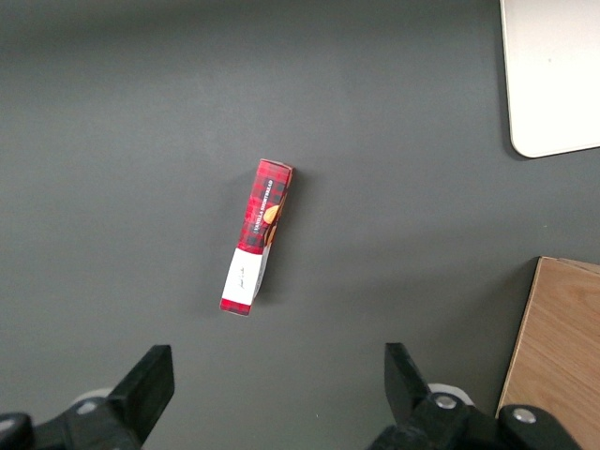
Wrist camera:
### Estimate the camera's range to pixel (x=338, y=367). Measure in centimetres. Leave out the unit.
59.9

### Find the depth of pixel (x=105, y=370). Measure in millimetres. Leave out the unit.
609

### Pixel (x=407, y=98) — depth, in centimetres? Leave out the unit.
52.5

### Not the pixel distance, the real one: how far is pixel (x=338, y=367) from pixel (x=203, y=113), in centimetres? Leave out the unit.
45.2

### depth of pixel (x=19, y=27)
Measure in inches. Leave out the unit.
20.3

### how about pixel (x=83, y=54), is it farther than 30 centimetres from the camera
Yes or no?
Yes

